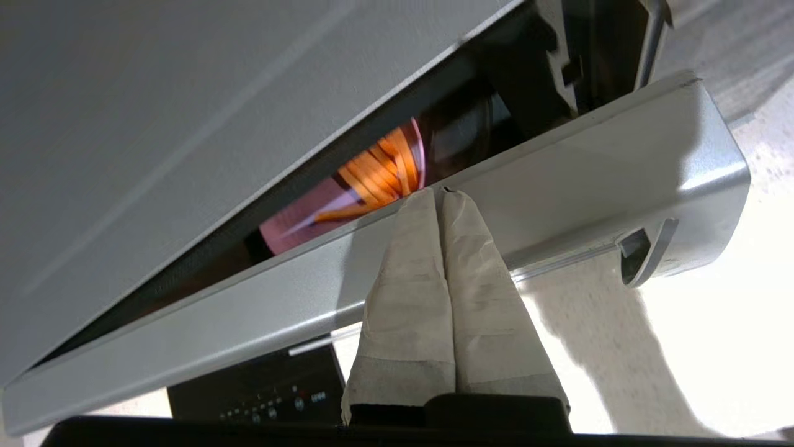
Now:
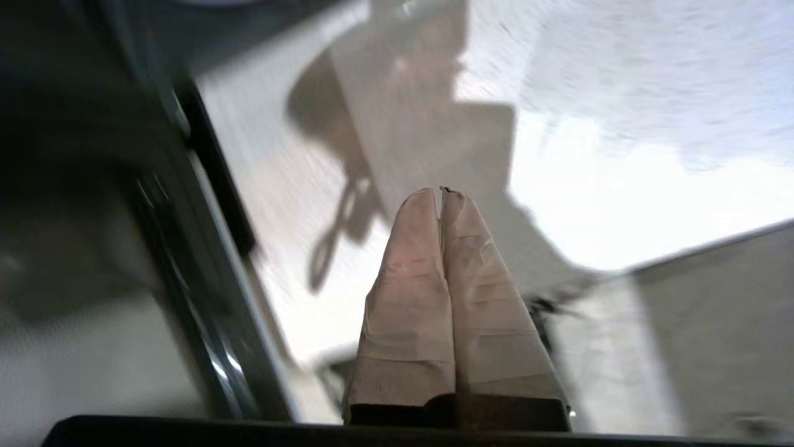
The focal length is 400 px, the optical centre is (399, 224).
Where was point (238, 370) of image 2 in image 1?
out of view
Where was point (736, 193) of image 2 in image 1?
[731, 390]
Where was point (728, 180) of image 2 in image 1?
[720, 378]
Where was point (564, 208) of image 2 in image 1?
[579, 394]
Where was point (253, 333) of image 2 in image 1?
out of view
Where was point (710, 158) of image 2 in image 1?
[698, 358]
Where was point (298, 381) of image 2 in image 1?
out of view
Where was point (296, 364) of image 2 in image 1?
out of view
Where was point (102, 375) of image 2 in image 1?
out of view
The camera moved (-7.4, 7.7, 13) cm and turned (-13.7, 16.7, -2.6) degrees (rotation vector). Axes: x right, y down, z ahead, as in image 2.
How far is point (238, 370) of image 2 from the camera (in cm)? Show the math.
Match in image 1: out of view, so can't triangulate
Depth ≈ 34.2 cm
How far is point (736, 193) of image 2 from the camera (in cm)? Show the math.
Match in image 1: (731, 390)
Lens distortion: small
Corrected for the turn = (731, 390) rotated by (13.7, -16.7, 2.6) degrees = (552, 278)
Shift in x = 552 − 736 = -184 px
Pixels from centre = 552 − 399 = 153 px
Depth = (focal length × move right − pixels from centre × move ahead) ÷ shift = (400 × (-7.4) − 153 × 13) ÷ (-184) = (-2960 − 1989) ÷ (-184) = -4949 ÷ (-184) = 26.9 cm
